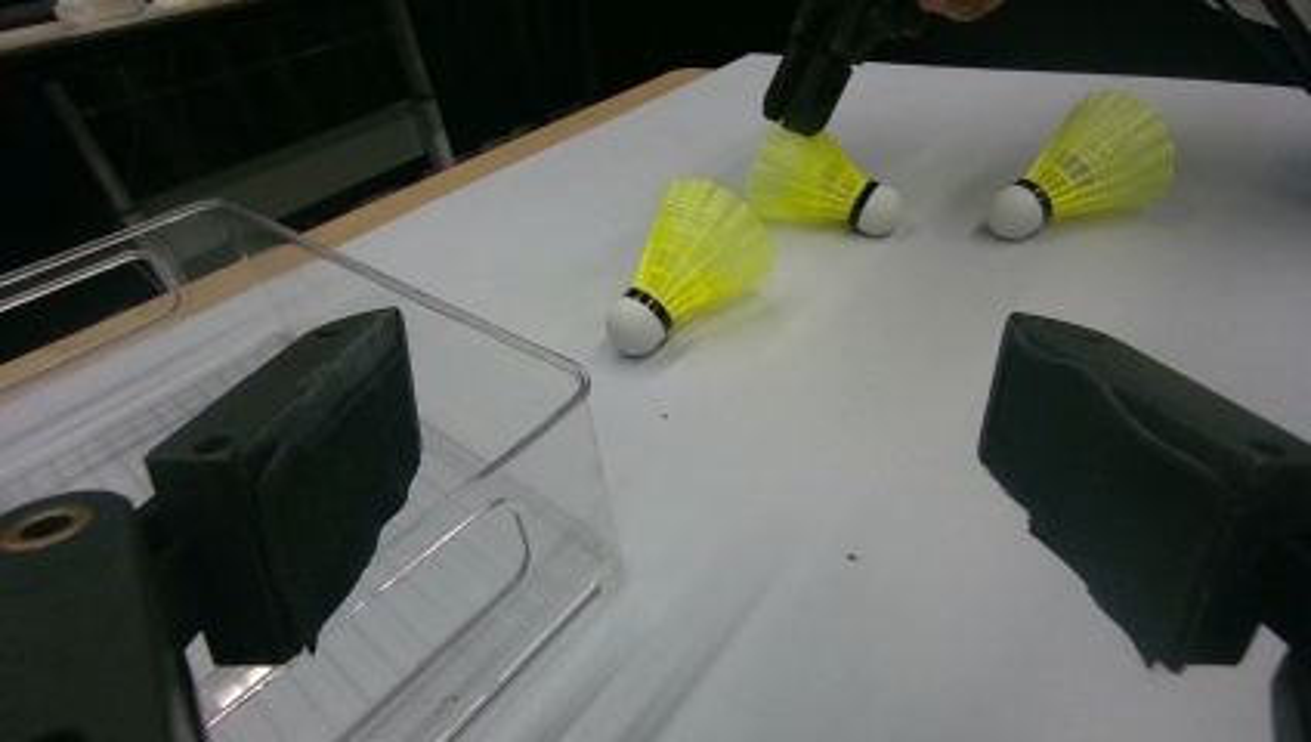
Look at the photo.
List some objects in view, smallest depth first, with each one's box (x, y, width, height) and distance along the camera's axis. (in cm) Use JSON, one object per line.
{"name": "clear plastic container", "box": [0, 201, 621, 541], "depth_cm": 16.1}
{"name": "yellow badminton shuttlecock", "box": [606, 179, 167, 177], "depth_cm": 30.5}
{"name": "yellow badminton shuttlecock", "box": [986, 90, 189, 151], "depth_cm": 33.8}
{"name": "yellow badminton shuttlecock", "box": [745, 127, 158, 108], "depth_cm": 37.7}

